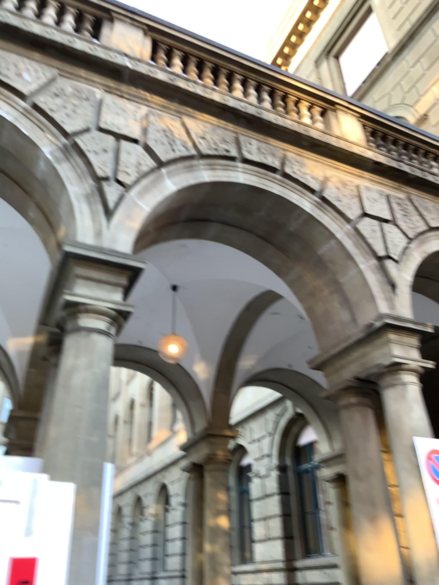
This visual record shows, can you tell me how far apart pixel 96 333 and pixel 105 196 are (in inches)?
50.2

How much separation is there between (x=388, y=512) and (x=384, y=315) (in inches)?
70.8

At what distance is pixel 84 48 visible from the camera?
14.8 ft

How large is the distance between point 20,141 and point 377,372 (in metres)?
3.86

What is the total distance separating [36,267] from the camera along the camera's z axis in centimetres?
443

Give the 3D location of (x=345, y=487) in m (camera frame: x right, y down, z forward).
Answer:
(1.28, 2.02, 4.96)

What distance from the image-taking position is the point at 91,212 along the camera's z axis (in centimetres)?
396

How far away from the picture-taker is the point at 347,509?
4875mm

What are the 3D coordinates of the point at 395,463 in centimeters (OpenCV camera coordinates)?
(154, 155, 428)

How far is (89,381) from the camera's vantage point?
3217mm

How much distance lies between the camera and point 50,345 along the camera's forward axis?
3.94m

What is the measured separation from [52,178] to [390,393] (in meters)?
3.55

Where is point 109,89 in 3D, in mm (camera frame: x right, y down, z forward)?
(-1042, -1893, 4711)

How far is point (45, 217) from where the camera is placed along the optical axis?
4.57 meters

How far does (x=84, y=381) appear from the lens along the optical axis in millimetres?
3209

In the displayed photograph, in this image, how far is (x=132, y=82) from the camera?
15.9 feet
